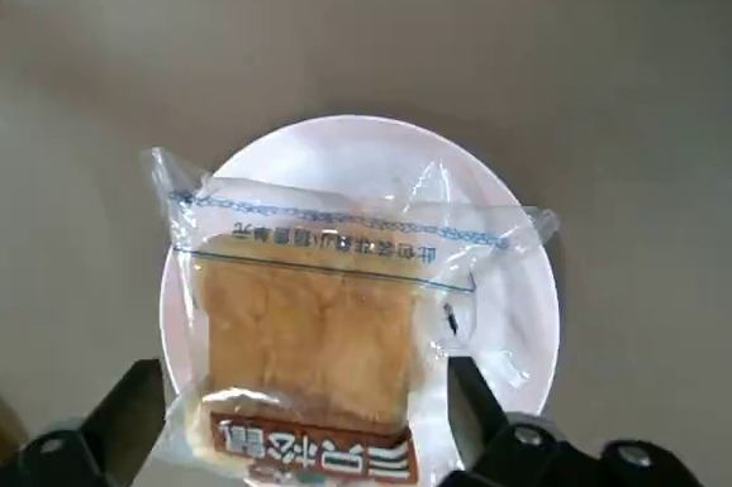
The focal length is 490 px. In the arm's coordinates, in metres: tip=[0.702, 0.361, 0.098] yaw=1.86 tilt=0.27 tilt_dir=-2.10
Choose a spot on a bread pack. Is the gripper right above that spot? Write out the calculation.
Bread pack: at (309, 338)
Spot straight below the gripper: (324, 344)
Offset right in the image ≈ -0.005 m
Offset up in the image ≈ 0.003 m
Image right, in the arm's axes = (cos(yaw), sin(yaw)) = (cos(1.86), sin(1.86)) = (-0.285, 0.958)
Image up, in the arm's axes = (-sin(yaw), cos(yaw)) = (-0.958, -0.285)
Move = offset right · image right + offset up · image up = -0.005 · (-0.285, 0.958) + 0.003 · (-0.958, -0.285) = (-0.001, -0.006) m
Target = tip + move = (0.702, 0.361) + (-0.001, -0.006) = (0.701, 0.355) m
Distance to move = √((-0.001)² + (-0.006)²) = 0.006 m
Lined up (within 0.02 m)? 0.006 < 0.02, so yes
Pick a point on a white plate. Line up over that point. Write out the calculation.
White plate: at (530, 320)
Spot straight below the gripper: (324, 344)
Offset right in the image ≈ 0.080 m
Offset up in the image ≈ 0.001 m
Image right, in the arm's axes = (cos(yaw), sin(yaw)) = (cos(1.86), sin(1.86)) = (-0.285, 0.958)
Image up, in the arm's axes = (-sin(yaw), cos(yaw)) = (-0.958, -0.285)
Move = offset right · image right + offset up · image up = 0.080 · (-0.285, 0.958) + 0.001 · (-0.958, -0.285) = (-0.024, 0.076) m
Target = tip + move = (0.702, 0.361) + (-0.024, 0.076) = (0.678, 0.437) m
Distance to move = √((-0.024)² + 0.076²) = 0.080 m
Lined up already (within 0.02 m)? 0.080 ≥ 0.02, so no
